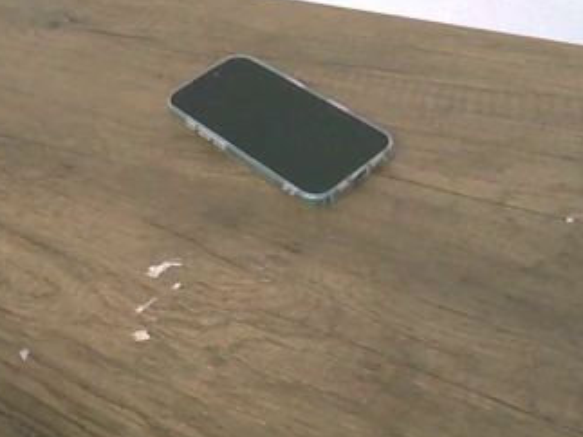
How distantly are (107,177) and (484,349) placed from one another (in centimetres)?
25.1

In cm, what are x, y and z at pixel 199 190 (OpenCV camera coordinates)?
(-5.8, -1.7, 43.6)

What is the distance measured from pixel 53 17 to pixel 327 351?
0.411 metres

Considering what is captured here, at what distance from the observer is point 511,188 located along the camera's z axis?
42.1cm

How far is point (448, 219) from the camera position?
40.7 centimetres

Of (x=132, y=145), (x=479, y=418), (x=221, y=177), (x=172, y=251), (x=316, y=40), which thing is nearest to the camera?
(x=479, y=418)

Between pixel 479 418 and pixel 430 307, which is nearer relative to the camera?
pixel 479 418

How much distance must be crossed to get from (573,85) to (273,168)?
20.6 centimetres

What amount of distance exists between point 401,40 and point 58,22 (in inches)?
11.32

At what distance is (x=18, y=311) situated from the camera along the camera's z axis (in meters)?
0.377

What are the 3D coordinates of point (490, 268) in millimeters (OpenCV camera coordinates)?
(102, 26, 382)

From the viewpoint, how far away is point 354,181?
0.427 meters

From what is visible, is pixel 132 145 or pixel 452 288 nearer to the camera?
pixel 452 288

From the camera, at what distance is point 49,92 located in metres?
0.521

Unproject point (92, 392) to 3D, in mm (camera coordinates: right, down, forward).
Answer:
(-99, 87, 340)

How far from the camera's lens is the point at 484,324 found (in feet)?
1.173

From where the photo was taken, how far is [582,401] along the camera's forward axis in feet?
1.072

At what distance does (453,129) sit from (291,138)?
102mm

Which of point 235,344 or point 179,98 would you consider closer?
point 235,344

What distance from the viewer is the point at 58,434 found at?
0.325 meters

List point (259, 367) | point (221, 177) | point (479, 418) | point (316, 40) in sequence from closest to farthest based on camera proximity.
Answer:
point (479, 418) → point (259, 367) → point (221, 177) → point (316, 40)

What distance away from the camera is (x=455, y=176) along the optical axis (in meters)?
0.431

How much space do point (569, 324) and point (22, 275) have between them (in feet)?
0.964
